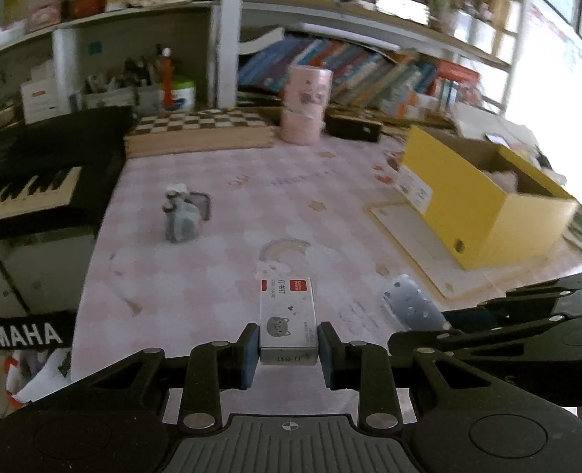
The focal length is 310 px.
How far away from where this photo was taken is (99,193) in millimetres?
401

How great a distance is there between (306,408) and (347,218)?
0.872ft

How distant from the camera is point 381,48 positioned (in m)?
0.744

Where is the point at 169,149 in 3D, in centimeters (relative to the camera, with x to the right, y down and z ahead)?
(-22.5, -16.4, 53.3)

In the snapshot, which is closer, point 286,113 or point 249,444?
point 249,444

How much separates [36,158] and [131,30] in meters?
0.512

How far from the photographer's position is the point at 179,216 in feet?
1.063

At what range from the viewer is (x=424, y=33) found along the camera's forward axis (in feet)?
2.207

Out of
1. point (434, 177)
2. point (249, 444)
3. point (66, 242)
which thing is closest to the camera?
point (249, 444)

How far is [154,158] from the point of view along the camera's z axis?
0.525 meters

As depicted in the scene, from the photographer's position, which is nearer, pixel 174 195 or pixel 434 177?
pixel 174 195

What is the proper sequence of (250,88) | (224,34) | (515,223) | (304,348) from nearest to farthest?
(304,348) < (515,223) < (224,34) < (250,88)

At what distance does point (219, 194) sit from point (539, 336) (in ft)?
1.358

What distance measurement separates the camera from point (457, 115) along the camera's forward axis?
753mm

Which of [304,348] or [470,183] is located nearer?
[304,348]

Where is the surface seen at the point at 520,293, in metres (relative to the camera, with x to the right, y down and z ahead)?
(0.150, 0.035, 0.161)

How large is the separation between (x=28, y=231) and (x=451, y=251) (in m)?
0.633

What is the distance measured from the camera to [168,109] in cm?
67.5

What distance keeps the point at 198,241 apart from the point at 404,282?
239mm

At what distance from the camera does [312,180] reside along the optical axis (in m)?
0.500

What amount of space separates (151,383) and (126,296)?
23.6cm

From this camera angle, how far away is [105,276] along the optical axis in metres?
0.289

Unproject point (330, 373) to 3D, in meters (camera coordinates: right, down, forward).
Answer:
(0.013, 0.045, 0.095)
